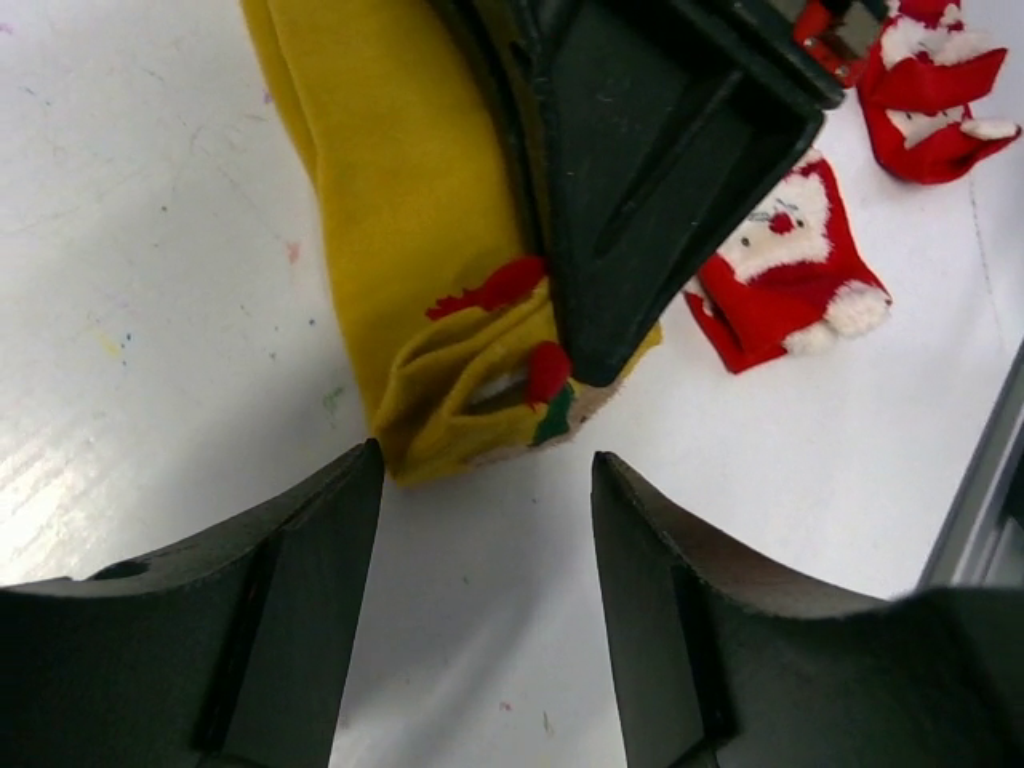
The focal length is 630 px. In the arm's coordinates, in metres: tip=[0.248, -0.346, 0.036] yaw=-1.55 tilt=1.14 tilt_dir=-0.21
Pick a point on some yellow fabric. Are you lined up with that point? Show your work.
Yellow fabric: pixel (381, 108)
Where the gripper would land if it went straight down: (478, 463)
Offset right in the image ≈ -0.029 m
Offset up in the image ≈ 0.089 m
Image right, in the arm's axes = (cos(yaw), sin(yaw)) = (cos(-1.55), sin(-1.55)) = (0.021, -1.000)
Image up, in the arm's axes = (-sin(yaw), cos(yaw)) = (1.000, 0.021)
Move = offset right × image right + offset up × image up = -0.029 × (0.021, -1.000) + 0.089 × (1.000, 0.021) = (0.088, 0.031) m
Target = tip + move = (0.248, -0.346) + (0.088, 0.031) = (0.336, -0.315) m
Distance to move = √(0.088² + 0.031²) = 0.093 m
Lined up (within 0.02 m)? 0.093 ≥ 0.02, so no
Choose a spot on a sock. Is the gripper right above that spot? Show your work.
Sock: pixel (788, 287)
Where the gripper would land if it went straight down: (478, 463)
Offset right in the image ≈ 0.115 m
Offset up in the image ≈ 0.067 m
Image right, in the arm's axes = (cos(yaw), sin(yaw)) = (cos(-1.55), sin(-1.55)) = (0.021, -1.000)
Image up, in the arm's axes = (-sin(yaw), cos(yaw)) = (1.000, 0.021)
Move = offset right × image right + offset up × image up = 0.115 × (0.021, -1.000) + 0.067 × (1.000, 0.021) = (0.069, -0.114) m
Target = tip + move = (0.248, -0.346) + (0.069, -0.114) = (0.317, -0.460) m
Distance to move = √(0.069² + (-0.114)²) = 0.133 m
Lined up (within 0.02 m)? 0.133 ≥ 0.02, so no
